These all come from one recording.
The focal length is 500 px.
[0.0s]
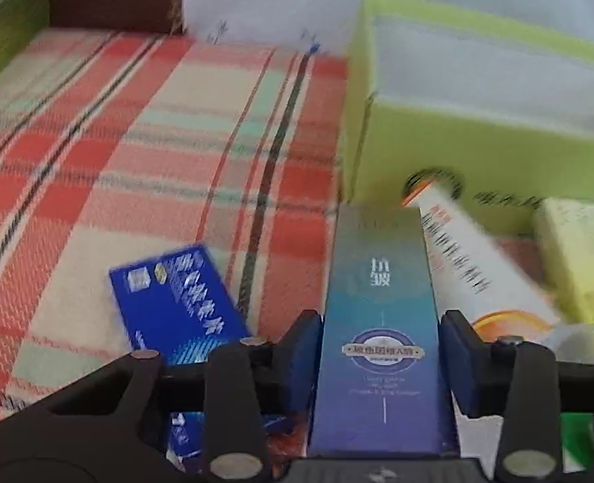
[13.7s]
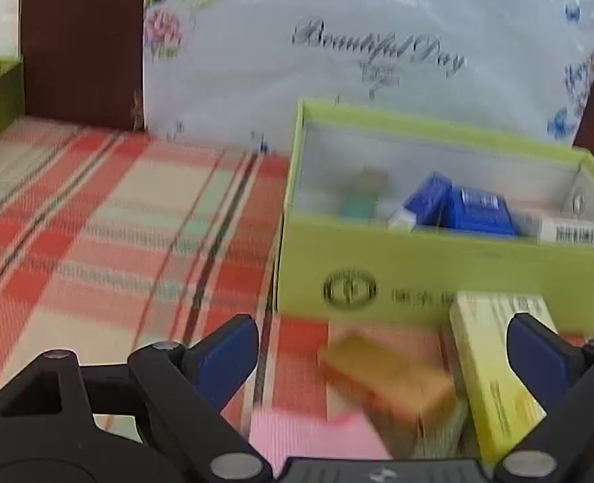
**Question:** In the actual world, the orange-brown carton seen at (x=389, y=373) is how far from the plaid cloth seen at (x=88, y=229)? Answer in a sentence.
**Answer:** A straight line from the orange-brown carton seen at (x=389, y=373) to the plaid cloth seen at (x=88, y=229) would be 11 in long.

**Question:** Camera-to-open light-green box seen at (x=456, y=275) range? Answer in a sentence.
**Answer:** The distance from the camera to the open light-green box seen at (x=456, y=275) is 12 in.

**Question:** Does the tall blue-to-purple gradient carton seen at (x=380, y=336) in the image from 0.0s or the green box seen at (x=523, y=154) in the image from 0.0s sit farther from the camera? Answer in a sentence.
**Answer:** Between the tall blue-to-purple gradient carton seen at (x=380, y=336) in the image from 0.0s and the green box seen at (x=523, y=154) in the image from 0.0s, the one lying at greater depth is the green box.

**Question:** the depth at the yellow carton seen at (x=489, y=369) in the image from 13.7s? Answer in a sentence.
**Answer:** By my estimate, the yellow carton seen at (x=489, y=369) in the image from 13.7s is 11 in from the camera.

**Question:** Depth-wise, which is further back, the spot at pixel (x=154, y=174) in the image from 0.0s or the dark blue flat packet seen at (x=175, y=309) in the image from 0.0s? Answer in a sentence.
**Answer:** Between the dark blue flat packet seen at (x=175, y=309) in the image from 0.0s and the spot at pixel (x=154, y=174) in the image from 0.0s, the one that lies farther from the camera is the spot at pixel (x=154, y=174) in the image from 0.0s.

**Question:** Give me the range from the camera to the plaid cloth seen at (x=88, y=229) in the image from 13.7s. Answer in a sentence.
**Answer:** The distance from the camera to the plaid cloth seen at (x=88, y=229) in the image from 13.7s is 15 in.

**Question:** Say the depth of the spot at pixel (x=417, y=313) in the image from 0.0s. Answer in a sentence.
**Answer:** The spot at pixel (x=417, y=313) in the image from 0.0s is at a depth of 5 in.

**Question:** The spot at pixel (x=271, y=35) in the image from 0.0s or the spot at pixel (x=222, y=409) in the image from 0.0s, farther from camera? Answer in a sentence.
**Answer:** Between the spot at pixel (x=222, y=409) in the image from 0.0s and the spot at pixel (x=271, y=35) in the image from 0.0s, the one that lies farther from the camera is the spot at pixel (x=271, y=35) in the image from 0.0s.

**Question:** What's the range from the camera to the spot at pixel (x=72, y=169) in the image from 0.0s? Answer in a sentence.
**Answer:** The z-distance from the camera to the spot at pixel (x=72, y=169) in the image from 0.0s is 13 in.

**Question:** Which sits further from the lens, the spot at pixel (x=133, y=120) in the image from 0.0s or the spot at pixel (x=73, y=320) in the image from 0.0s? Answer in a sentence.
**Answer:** Between the spot at pixel (x=73, y=320) in the image from 0.0s and the spot at pixel (x=133, y=120) in the image from 0.0s, the more distant from the lens is the spot at pixel (x=133, y=120) in the image from 0.0s.

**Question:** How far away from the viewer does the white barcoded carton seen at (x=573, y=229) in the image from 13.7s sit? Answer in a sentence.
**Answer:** Relative to the camera, the white barcoded carton seen at (x=573, y=229) in the image from 13.7s sits at a depth of 14 in.

